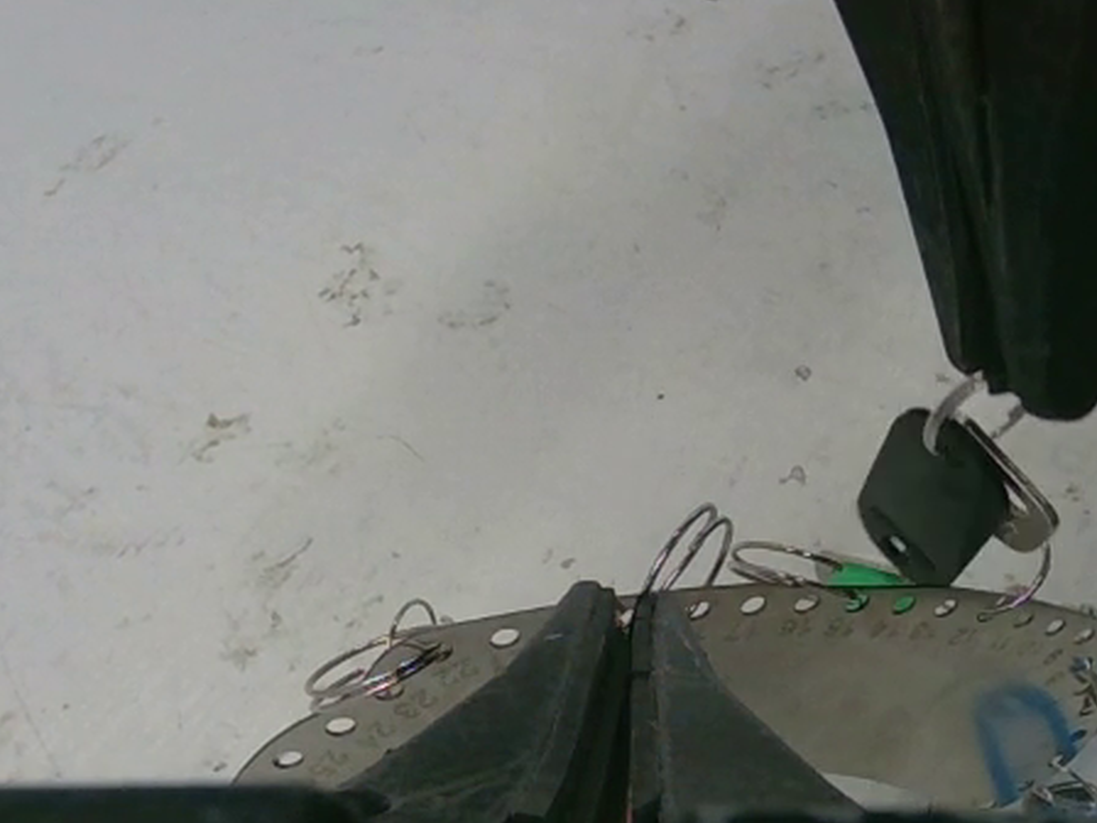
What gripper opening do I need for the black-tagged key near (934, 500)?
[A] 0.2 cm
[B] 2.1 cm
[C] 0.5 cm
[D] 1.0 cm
B
